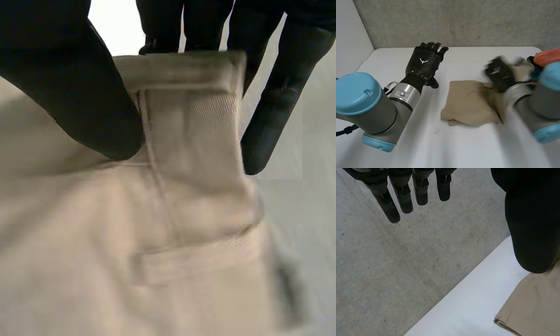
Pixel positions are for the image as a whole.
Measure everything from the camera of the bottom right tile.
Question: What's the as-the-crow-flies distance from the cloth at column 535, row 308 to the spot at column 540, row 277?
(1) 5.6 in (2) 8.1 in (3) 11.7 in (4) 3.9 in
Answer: (4)

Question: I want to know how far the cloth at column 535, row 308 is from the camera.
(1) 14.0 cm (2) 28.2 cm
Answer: (2)

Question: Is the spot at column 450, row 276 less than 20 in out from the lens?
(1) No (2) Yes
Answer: (1)

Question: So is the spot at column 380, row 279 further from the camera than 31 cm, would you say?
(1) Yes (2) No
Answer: (1)

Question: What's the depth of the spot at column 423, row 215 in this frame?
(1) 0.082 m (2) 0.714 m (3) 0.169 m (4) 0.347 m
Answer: (2)

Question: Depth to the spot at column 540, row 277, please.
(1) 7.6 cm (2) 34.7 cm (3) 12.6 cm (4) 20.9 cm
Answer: (2)

